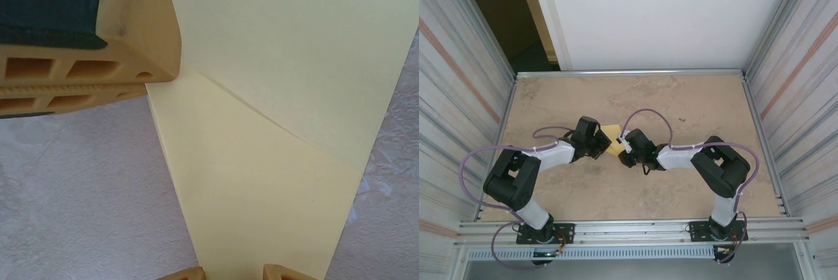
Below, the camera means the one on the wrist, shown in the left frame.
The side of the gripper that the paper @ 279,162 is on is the right.
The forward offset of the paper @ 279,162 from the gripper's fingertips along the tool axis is 1.4 inches.
